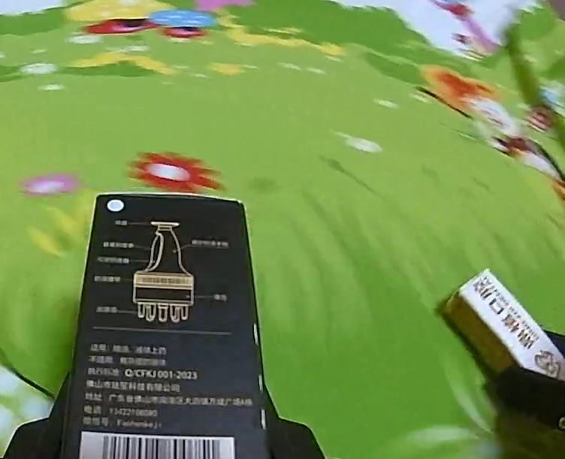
the spot at pixel (391, 418) depth (from camera): 6 in
white box (x, y): (509, 325)
